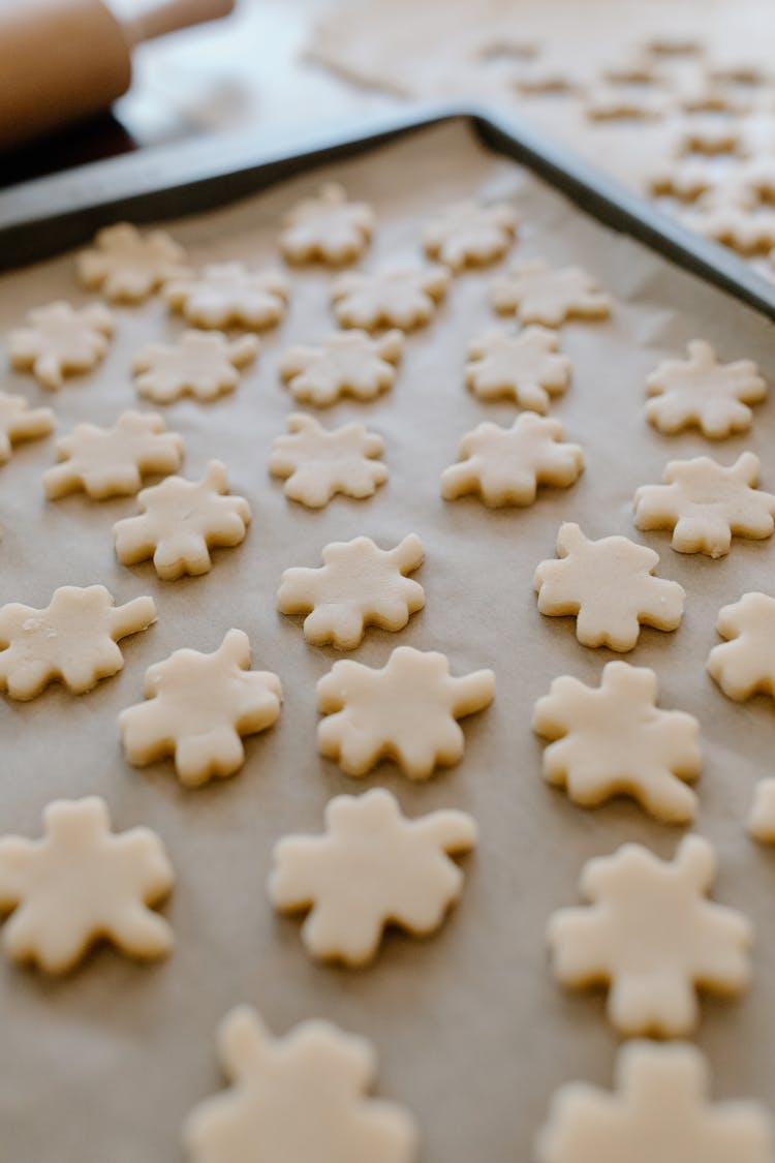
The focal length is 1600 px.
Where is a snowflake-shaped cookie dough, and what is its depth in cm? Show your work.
Position in the image: (371, 874)
Opposite edges: (280, 909), (475, 831)
Size in pixels = √((475 − 280)² + (909 − 831)²) = 210 px
Physical size ≈ 4.9 cm
Distance = focal length × physical size ÷ size in pixels = 1600 × 4.9 ÷ 210 = 37.3 cm
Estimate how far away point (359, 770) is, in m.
0.40
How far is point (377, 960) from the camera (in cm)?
36.6
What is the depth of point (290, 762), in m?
0.41
